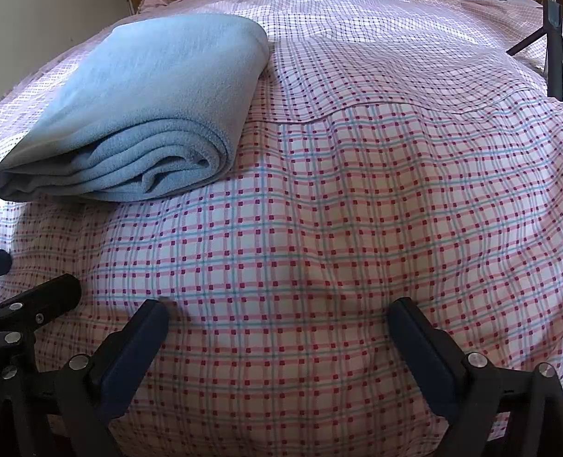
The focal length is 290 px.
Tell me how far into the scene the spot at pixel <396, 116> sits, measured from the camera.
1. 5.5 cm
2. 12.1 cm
2

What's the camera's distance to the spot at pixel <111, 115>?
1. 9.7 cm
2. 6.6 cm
1

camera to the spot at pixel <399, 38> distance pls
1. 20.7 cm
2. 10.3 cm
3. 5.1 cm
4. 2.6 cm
1

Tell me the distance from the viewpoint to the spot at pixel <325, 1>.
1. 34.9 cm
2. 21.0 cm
1

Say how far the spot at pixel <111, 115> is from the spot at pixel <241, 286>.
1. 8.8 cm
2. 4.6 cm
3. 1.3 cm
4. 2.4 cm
1

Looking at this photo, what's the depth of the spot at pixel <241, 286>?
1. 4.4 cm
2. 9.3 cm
2

